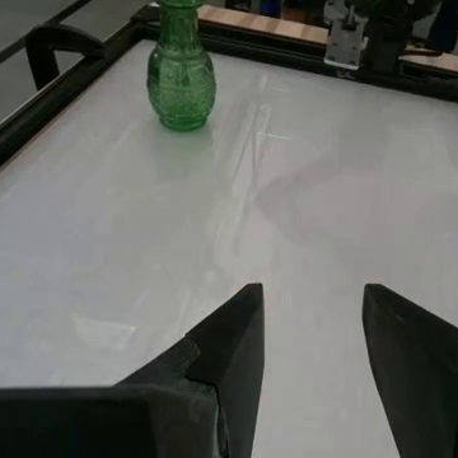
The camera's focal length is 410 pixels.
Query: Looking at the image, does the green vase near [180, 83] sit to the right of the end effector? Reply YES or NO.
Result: NO
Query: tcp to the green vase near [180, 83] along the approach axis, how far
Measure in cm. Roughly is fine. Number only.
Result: 35
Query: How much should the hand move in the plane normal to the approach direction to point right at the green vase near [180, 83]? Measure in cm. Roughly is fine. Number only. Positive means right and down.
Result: -11, -6
